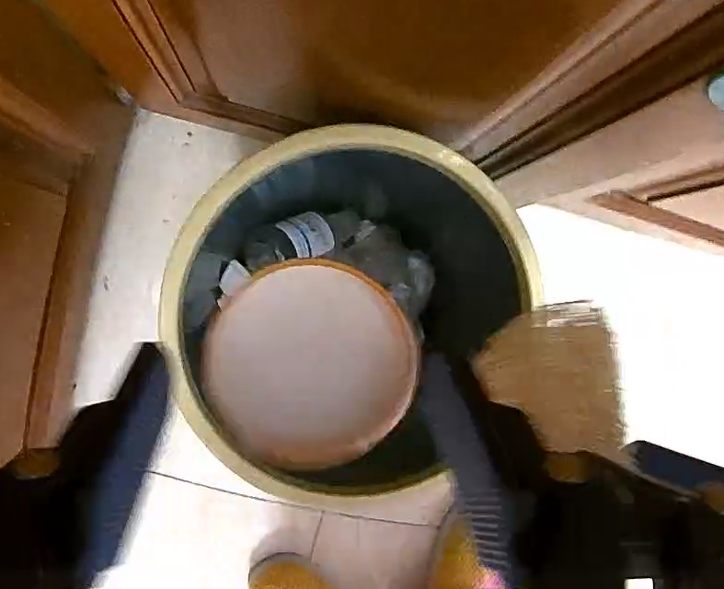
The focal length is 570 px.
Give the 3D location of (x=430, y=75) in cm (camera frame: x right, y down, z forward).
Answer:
(4.1, -12.0, 29.9)

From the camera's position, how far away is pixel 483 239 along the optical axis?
0.409m

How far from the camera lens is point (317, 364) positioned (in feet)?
0.407

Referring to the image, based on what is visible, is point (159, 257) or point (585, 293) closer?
point (159, 257)

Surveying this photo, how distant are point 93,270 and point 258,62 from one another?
28.7 cm

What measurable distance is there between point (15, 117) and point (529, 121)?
312 mm

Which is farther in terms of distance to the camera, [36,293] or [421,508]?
[421,508]

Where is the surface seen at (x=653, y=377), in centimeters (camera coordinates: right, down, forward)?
(35.8, 11.1, 62.7)

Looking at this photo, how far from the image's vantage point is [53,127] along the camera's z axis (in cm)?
33.5

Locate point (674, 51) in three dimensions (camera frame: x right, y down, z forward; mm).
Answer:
(129, -91, 188)

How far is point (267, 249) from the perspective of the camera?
48.1 cm

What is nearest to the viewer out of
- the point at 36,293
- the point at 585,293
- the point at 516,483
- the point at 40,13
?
the point at 516,483

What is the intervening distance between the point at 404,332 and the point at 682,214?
0.476 meters

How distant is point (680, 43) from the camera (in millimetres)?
182

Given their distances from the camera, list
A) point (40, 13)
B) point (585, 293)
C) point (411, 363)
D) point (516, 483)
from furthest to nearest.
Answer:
point (585, 293), point (40, 13), point (411, 363), point (516, 483)

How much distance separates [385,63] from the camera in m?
0.300

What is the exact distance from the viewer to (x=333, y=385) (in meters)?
0.123

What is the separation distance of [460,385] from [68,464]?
0.069 metres

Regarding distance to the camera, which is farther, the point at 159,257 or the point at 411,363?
the point at 159,257

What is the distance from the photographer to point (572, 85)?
25.8 cm

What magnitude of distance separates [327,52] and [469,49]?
3.61 inches

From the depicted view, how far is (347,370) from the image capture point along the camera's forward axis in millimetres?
125

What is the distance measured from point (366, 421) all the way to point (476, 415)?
34 millimetres
